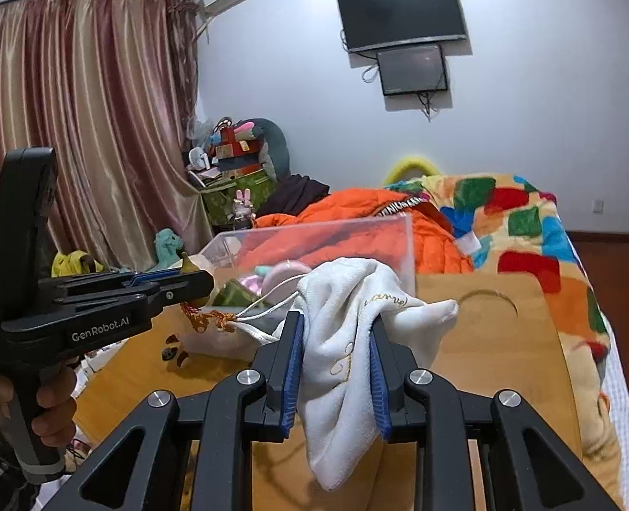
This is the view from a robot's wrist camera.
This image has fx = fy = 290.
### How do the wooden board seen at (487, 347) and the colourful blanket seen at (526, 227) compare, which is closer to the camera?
wooden board

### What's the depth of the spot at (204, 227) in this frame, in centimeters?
203.9

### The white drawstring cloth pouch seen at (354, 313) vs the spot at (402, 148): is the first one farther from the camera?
no

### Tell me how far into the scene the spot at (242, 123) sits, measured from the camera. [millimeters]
1947

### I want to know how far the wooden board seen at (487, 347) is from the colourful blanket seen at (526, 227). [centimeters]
54.5

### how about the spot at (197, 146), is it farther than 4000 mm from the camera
no

